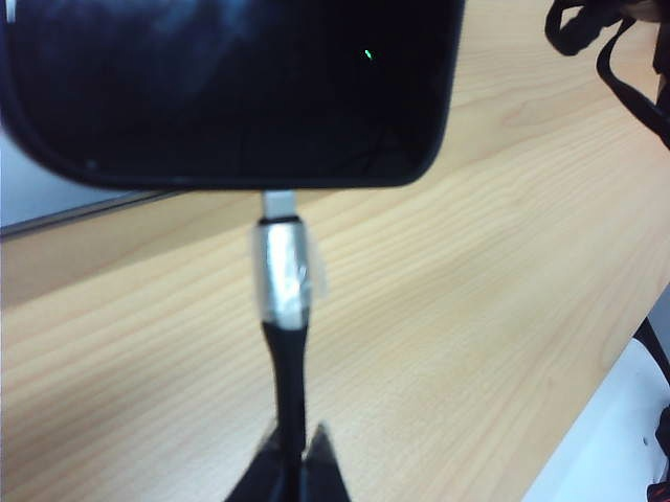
Query: What's the range from the camera to the silver plug at (284, 270)?
Result: 0.078 m.
Query: Is the gap between the camera and pixel (511, 474) smaller than 0.1 m? Write 1 for yes and 0 for no.
Result: 0
Query: Would you say pixel (194, 254) or pixel (489, 440) is farther from the camera?
Result: Pixel (489, 440).
